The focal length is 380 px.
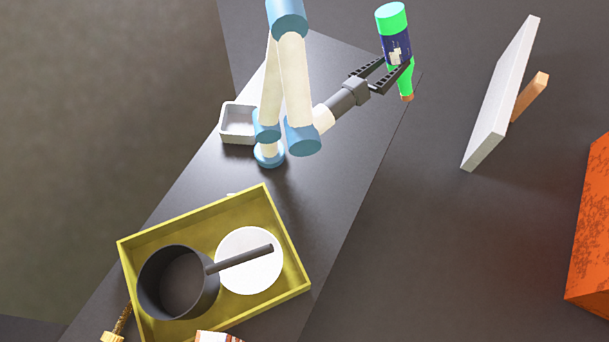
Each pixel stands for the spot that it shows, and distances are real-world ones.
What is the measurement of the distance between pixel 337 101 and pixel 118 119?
87.4 centimetres

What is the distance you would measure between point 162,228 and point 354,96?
0.60 metres

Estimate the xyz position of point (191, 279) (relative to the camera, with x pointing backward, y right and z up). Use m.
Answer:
(-0.946, -0.283, -0.273)

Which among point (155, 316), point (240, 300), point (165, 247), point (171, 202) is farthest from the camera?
point (171, 202)

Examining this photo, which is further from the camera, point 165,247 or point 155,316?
point 165,247

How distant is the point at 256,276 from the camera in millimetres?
984

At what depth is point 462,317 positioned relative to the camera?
1.61 metres

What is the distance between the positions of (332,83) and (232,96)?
896 mm

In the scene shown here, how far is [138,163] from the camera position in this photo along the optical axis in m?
1.51

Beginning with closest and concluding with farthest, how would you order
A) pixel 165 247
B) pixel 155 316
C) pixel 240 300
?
1. pixel 155 316
2. pixel 165 247
3. pixel 240 300

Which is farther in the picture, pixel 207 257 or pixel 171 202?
pixel 171 202

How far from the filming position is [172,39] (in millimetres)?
1383

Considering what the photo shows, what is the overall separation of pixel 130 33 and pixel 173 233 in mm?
652

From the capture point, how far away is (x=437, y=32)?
2381mm

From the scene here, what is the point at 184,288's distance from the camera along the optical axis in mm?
941

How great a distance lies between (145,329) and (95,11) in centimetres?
85.0

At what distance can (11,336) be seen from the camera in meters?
1.53

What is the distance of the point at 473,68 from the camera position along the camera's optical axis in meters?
2.26

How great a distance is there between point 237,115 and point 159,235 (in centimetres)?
44.3

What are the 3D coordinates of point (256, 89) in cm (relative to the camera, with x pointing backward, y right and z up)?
(-127.2, -16.4, 27.5)

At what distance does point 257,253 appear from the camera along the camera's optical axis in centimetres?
82.3

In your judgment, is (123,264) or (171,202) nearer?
(123,264)

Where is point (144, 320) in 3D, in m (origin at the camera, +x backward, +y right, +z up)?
(-0.892, -0.380, -0.356)
